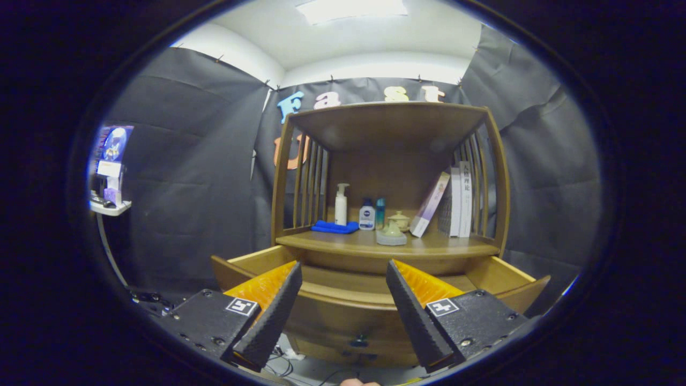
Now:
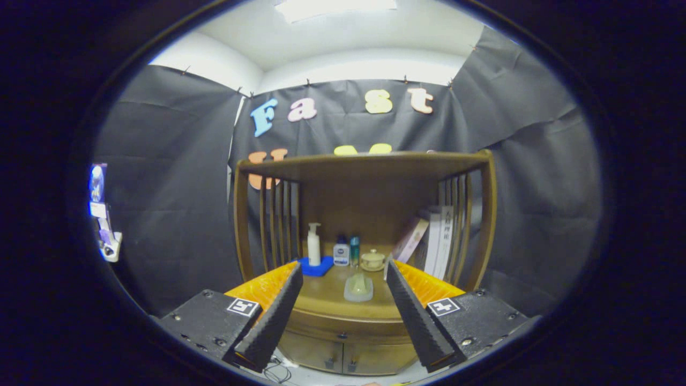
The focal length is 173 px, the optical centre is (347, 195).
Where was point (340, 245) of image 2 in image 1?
[366, 207]
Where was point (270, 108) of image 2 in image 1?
[297, 99]
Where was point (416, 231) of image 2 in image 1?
[439, 183]
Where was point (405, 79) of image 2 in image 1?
[419, 78]
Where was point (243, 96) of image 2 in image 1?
[270, 89]
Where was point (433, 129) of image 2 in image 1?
hidden
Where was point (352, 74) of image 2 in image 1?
[371, 73]
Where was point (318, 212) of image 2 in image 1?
[346, 177]
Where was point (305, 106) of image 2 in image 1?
[330, 98]
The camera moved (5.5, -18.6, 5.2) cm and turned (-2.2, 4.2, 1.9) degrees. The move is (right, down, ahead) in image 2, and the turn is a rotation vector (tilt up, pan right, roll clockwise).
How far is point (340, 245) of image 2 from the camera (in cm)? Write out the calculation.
Match in image 1: (366, 207)
Lens distortion: too large to triangulate
Depth ≈ 61.3 cm
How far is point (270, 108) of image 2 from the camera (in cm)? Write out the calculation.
Match in image 1: (297, 99)
Lens distortion: too large to triangulate
Depth ≈ 112.5 cm
